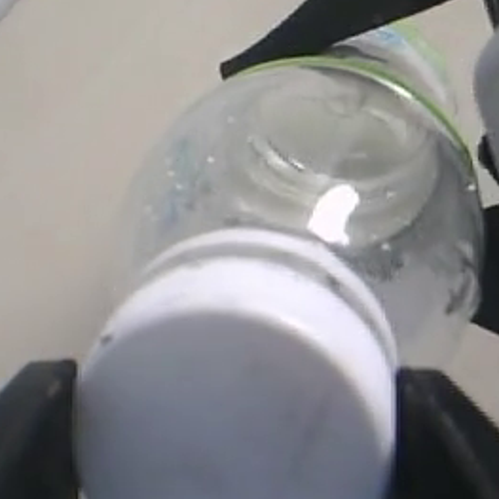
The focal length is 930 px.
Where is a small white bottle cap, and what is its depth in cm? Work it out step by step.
Pixel: (234, 389)
Opposite edges: (76, 405), (393, 412)
Size in pixels = sqrt((393 - 76)^2 + (412 - 405)^2) = 317 px
Physical size: about 3.6 cm
Depth = focal length * physical size / size in pixels = 930 * 3.6 / 317 = 10.6 cm
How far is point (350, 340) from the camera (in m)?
0.105
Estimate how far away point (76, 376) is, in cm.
11.2
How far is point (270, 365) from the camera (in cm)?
10.4
